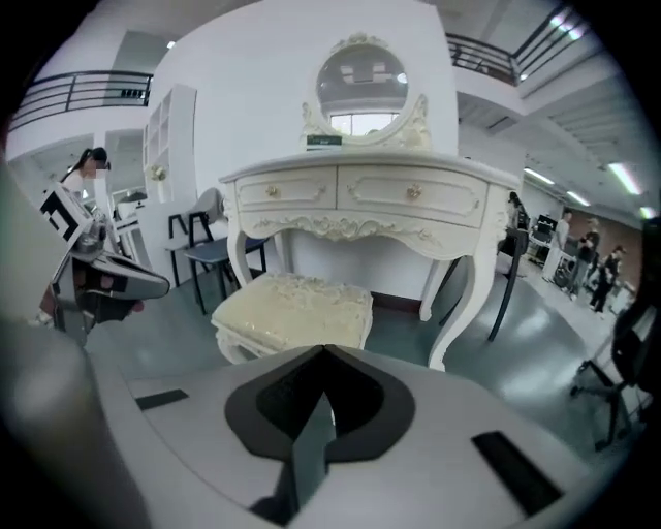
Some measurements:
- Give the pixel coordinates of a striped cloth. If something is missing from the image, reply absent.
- absent
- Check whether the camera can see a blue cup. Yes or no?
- No
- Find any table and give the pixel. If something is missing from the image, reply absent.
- (362, 196)
